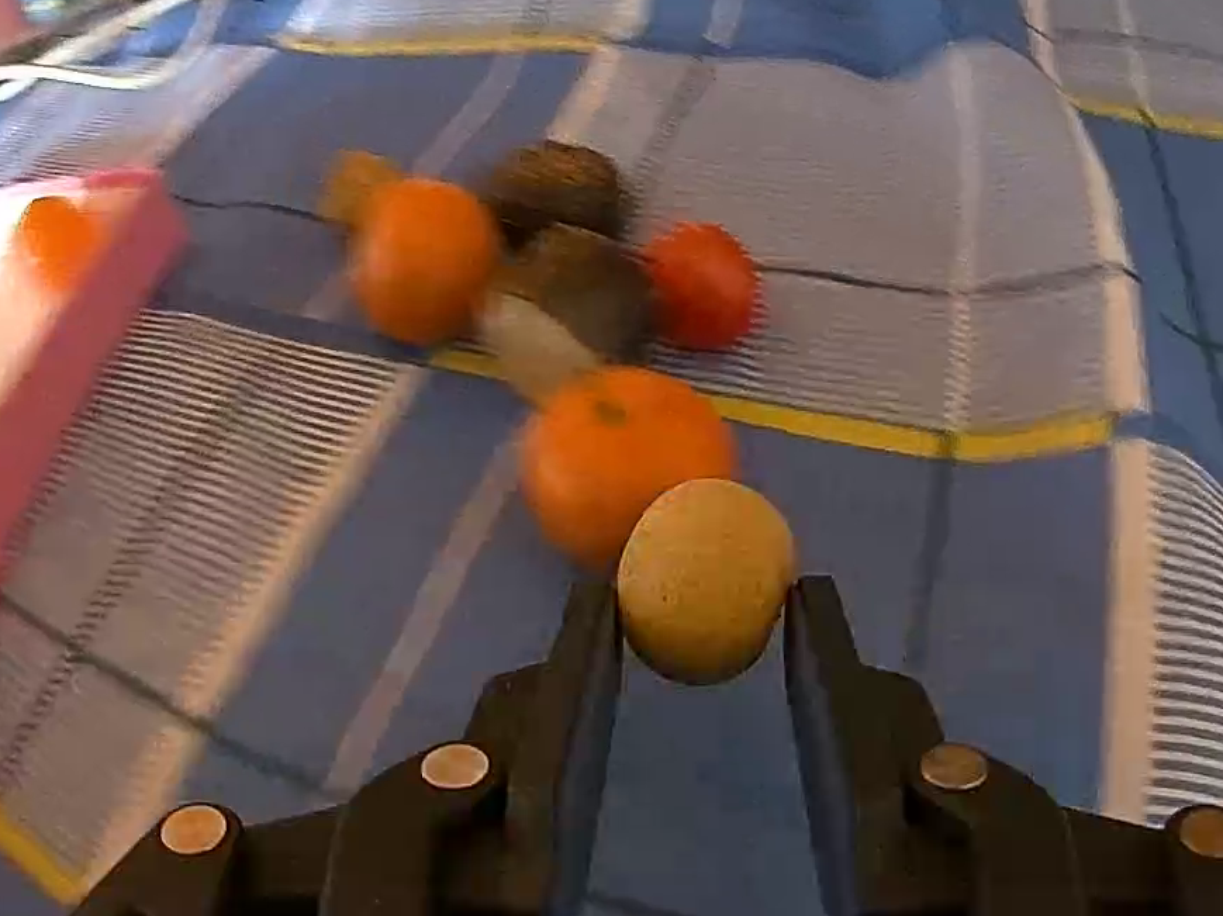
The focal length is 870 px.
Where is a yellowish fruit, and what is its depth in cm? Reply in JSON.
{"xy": [707, 566], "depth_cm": 11.0}
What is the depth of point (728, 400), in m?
0.194
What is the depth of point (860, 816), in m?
0.072
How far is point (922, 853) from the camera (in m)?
0.069
